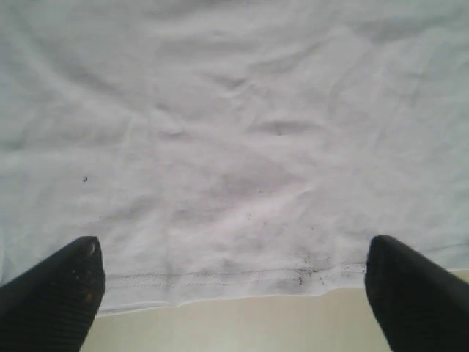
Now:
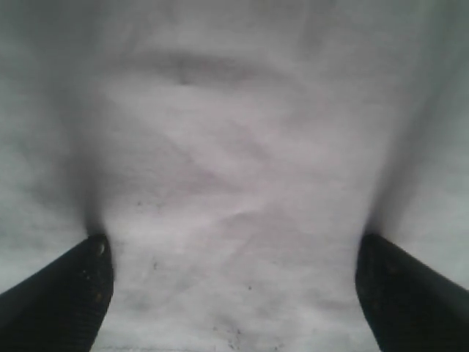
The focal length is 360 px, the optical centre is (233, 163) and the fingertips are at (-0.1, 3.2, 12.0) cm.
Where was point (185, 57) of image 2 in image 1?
[280, 123]
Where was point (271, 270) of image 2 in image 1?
[322, 218]
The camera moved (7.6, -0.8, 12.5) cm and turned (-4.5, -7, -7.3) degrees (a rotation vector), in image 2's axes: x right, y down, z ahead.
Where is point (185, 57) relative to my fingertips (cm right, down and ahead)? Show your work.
In image 1: (280, 123)
Lens distortion: small
With the camera's turn undone = (280, 123) rotated by (4.5, 7, 7.3) degrees = (333, 102)
Shift in x = 333 - 185 = 148 px
Pixels from centre = 333 - 233 = 100 px
Depth = (focal length * move right - pixels from centre * move ahead) / shift = (360 * 7.6 - 100 * 12.5) / 148 = (2736 - 1250) / 148 = 1486 / 148 = 10.0 cm
Right of the camera = (x - centre x) * depth / focal length = (185 - 233) * 10.0 / 360 = -1.3 cm
Down from the camera = (y - centre y) * depth / focal length = (57 - 163) * 10.0 / 360 = -2.9 cm
From the fingertips = (right, down, depth) - fingertips = (-1.3, -2.9, 10.0) - (-0.1, 3.2, 12.0) = (-1.2, -6.1, -2.0) cm
Between the fingers? no
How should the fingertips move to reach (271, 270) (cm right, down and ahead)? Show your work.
In image 1: (322, 218)
Lens distortion: small
With the camera's turn undone = (322, 218) rotated by (4.5, 7, 7.3) degrees = (363, 205)
Shift in x = 363 - 271 = 92 px
Pixels from centre = 363 - 233 = 130 px
Depth = (focal length * move right - pixels from centre * move ahead) / shift = (360 * 7.6 - 130 * 12.5) / 92 = (2736 - 1625) / 92 = 1111 / 92 = 12.1 cm
Right of the camera = (x - centre x) * depth / focal length = (271 - 233) * 12.1 / 360 = 1.3 cm
Down from the camera = (y - centre y) * depth / focal length = (270 - 163) * 12.1 / 360 = 3.6 cm
From the fingertips = (right, down, depth) - fingertips = (1.3, 3.6, 12.1) - (-0.1, 3.2, 12.0) = (1.4, 0.4, 0.1) cm
Between the fingers? yes
